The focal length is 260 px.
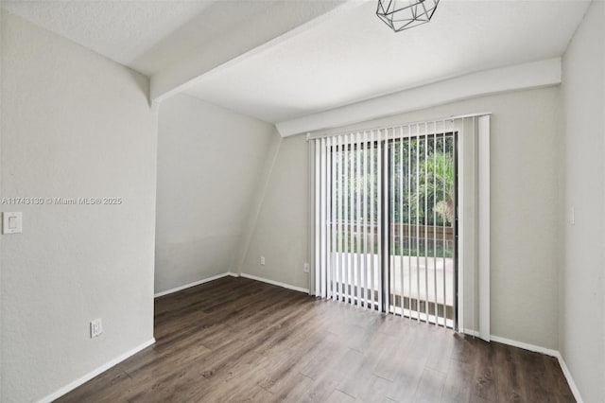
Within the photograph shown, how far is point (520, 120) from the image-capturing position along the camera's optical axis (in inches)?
92.0

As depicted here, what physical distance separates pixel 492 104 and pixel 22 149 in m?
3.60

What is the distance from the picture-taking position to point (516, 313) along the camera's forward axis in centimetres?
235

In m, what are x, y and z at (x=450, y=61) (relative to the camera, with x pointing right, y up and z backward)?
(1.22, 1.15, -2.18)

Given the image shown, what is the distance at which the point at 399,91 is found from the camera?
9.05ft

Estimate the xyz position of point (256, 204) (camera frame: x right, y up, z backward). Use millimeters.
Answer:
(-749, -54, -4320)

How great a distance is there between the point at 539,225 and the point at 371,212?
1480 mm

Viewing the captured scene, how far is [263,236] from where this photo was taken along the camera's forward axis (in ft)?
14.0

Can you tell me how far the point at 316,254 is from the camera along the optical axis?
11.7 ft

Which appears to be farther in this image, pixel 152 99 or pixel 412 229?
pixel 412 229

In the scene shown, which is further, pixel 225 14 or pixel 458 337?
pixel 458 337

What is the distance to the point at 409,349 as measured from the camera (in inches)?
92.0

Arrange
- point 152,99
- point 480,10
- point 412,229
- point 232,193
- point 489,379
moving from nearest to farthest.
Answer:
point 480,10 < point 489,379 < point 152,99 < point 412,229 < point 232,193

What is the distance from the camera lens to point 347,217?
335cm

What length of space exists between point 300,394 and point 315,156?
8.61ft

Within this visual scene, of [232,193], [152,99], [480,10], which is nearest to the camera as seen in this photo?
[480,10]

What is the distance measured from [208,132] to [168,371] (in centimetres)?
240

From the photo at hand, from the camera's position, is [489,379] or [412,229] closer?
[489,379]

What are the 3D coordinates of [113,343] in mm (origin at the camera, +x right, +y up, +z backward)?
(-1492, -1126, -2094)

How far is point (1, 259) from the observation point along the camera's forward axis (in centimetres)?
152

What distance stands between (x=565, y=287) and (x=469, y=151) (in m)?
1.31

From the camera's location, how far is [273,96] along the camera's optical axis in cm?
286

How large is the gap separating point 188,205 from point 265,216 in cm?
121
